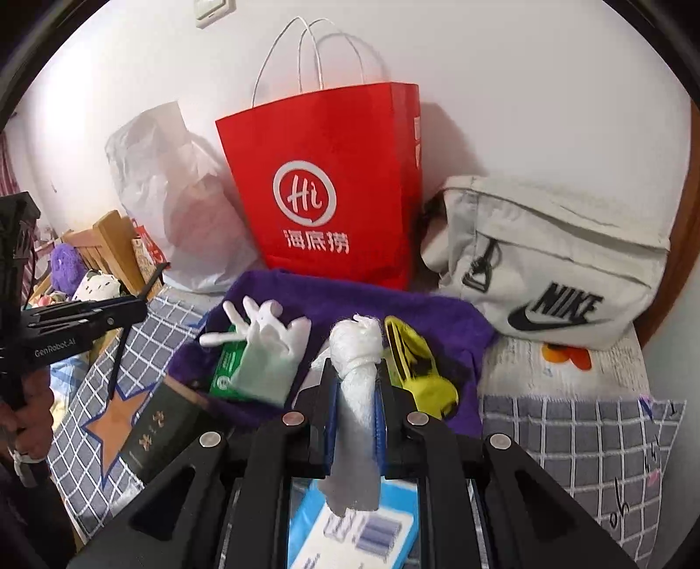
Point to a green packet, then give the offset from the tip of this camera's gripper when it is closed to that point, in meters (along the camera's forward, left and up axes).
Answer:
[224,371], offset (0.166, 0.161, -0.054)

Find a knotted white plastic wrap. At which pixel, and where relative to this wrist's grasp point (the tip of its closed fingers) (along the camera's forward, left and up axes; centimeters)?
(356,350), offset (-2.0, 0.1, 1.5)

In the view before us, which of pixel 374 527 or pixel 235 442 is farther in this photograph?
pixel 374 527

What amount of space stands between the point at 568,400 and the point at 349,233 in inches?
13.11

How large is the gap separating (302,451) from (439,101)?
380 millimetres

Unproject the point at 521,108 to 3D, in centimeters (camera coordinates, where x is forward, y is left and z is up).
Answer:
(23.2, -21.2, 24.3)

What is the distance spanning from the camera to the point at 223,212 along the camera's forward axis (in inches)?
14.69

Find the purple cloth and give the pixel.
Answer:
(350, 293)

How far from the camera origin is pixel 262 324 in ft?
1.005

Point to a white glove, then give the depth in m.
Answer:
(271, 328), 0.307 m

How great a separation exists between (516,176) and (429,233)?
158mm

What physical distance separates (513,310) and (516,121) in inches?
9.68

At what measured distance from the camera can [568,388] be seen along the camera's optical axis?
23.5 cm

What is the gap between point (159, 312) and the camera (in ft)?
1.341

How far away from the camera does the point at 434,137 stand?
0.306 meters

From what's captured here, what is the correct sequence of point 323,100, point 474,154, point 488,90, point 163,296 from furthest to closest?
point 163,296
point 474,154
point 488,90
point 323,100

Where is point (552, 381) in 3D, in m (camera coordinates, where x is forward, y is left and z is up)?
(0.248, -0.235, -0.100)

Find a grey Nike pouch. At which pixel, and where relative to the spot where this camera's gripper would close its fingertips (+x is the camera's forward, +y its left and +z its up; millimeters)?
(555,263), offset (97, -209, 73)

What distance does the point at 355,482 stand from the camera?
88mm

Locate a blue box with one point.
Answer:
(350, 539)

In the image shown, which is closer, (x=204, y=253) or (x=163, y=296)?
(x=204, y=253)

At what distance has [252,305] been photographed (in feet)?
1.165

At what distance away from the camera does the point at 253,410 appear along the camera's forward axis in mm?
263
